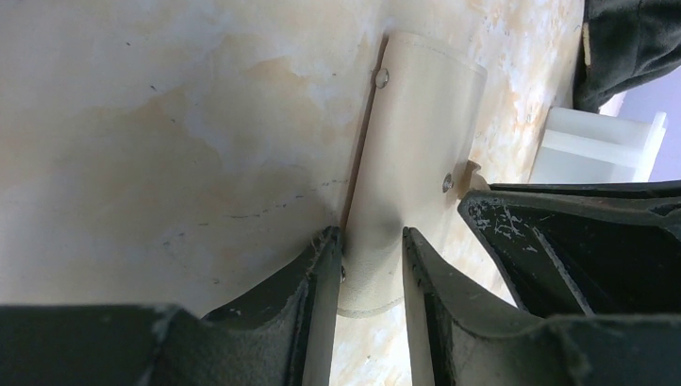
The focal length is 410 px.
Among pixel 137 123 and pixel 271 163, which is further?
pixel 271 163

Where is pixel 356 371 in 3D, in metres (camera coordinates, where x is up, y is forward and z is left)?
(-0.088, 0.203, -0.008)

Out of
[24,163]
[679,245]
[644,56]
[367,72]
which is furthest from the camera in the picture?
[644,56]

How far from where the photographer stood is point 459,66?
6.24 inches

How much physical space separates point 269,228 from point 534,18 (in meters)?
0.216

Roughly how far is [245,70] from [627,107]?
0.822 meters

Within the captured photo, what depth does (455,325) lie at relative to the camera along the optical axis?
0.065m

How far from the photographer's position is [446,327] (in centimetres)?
6.2

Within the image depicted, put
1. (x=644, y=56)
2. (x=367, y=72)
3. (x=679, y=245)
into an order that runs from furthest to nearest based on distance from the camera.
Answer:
1. (x=644, y=56)
2. (x=367, y=72)
3. (x=679, y=245)

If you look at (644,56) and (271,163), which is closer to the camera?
(271,163)

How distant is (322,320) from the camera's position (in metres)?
0.094

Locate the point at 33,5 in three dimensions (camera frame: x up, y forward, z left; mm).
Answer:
(32, 71, 52)

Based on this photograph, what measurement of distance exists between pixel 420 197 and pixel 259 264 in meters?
0.070

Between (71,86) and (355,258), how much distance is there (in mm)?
105

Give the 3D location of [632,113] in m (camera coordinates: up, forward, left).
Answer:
(0.143, 0.695, -0.529)

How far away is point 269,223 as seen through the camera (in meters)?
0.128

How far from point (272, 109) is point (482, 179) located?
3.96 inches

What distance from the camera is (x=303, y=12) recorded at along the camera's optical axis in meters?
0.112

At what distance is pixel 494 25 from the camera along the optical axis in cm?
20.2

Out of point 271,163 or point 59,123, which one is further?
point 271,163

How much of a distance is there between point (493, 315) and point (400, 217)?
90 mm

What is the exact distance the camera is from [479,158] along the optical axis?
0.792ft

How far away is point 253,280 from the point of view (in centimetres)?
13.0
